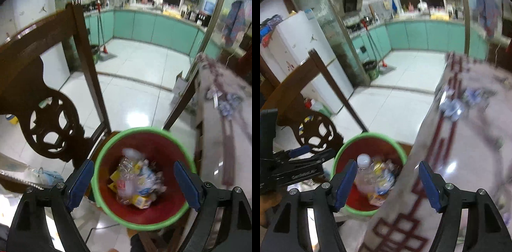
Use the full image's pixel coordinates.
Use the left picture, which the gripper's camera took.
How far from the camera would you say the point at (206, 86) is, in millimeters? Depth: 315 mm.
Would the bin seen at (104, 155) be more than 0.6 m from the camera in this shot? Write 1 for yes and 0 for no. 0
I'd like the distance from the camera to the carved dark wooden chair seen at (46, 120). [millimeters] Somewhere near 229 mm.
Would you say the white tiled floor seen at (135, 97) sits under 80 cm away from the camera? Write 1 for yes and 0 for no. 0
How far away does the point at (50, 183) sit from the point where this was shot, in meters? That's 0.291 m.
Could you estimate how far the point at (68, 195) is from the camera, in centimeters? Its depth is about 6.2 cm.
